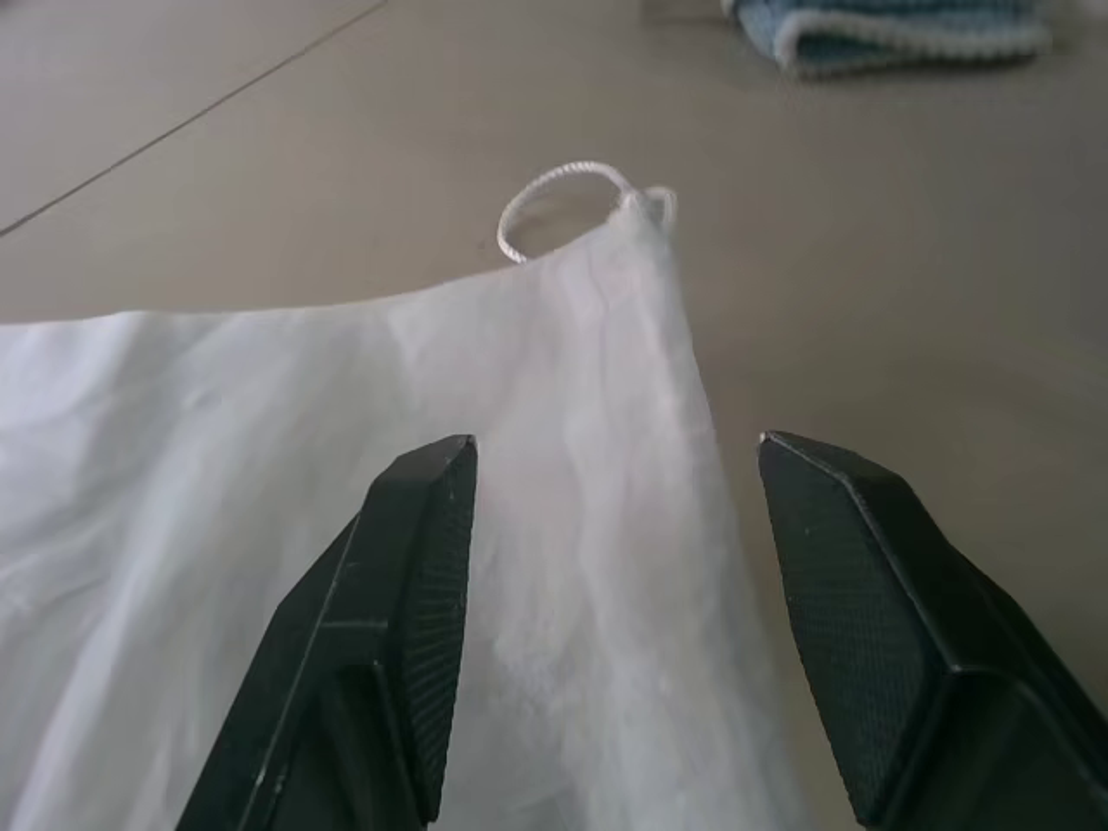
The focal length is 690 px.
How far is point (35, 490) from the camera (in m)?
0.140
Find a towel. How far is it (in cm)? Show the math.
Location: (814, 35)
Endpoints: (752, 38), (1050, 38)
Apparent span = 1050 - 752 = 298 px
True span ~ 10.3 cm
Distance from the camera = focal length * true span / apparent span = 690 * 10.3 / 298 = 23.8 cm
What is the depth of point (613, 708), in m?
0.113
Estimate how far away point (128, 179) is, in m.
0.220
